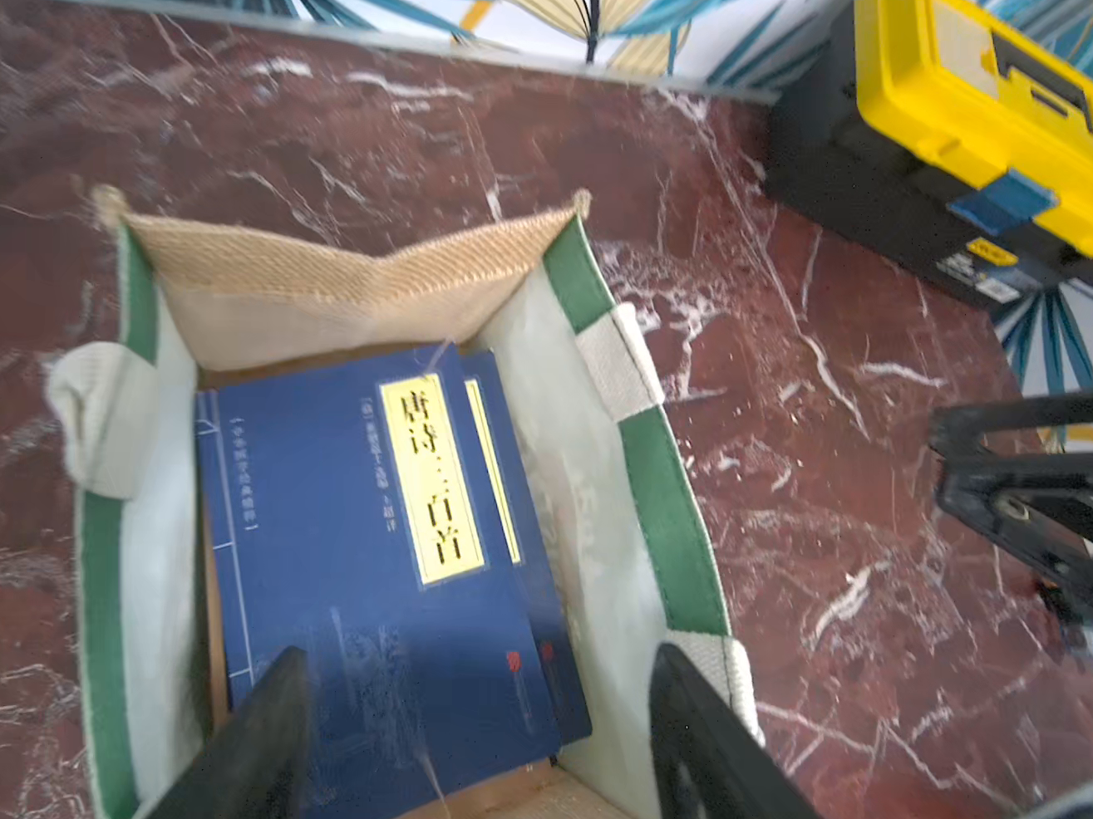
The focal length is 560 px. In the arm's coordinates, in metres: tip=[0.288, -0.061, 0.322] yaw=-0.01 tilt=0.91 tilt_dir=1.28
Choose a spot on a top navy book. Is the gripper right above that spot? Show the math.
Top navy book: pixel (355, 614)
Going straight down, the gripper lands at: (341, 625)
Offset right in the picture ≈ 0.006 m
Offset up in the picture ≈ 0.004 m
Picture right, in the arm's axes = (cos(yaw), sin(yaw)) = (cos(-0.01), sin(-0.01)) = (1.000, -0.010)
Picture up, in the arm's axes = (-sin(yaw), cos(yaw)) = (0.010, 1.000)
Move = offset right × picture right + offset up × picture up = 0.006 × (1.000, -0.010) + 0.004 × (0.010, 1.000) = (0.006, 0.004) m
Target = tip + move = (0.288, -0.061) + (0.006, 0.004) = (0.294, -0.057) m
Distance to move = √(0.006² + 0.004²) = 0.007 m
Lined up (within 0.02 m)? 0.007 < 0.02, so yes
